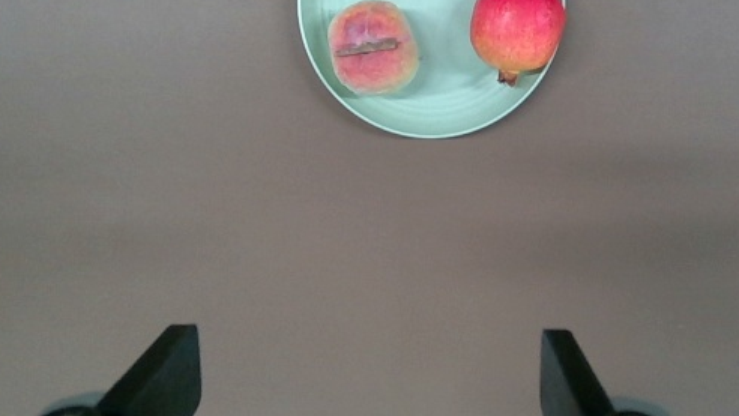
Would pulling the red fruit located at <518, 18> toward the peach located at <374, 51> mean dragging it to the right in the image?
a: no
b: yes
a
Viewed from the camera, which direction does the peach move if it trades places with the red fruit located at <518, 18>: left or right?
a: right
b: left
a
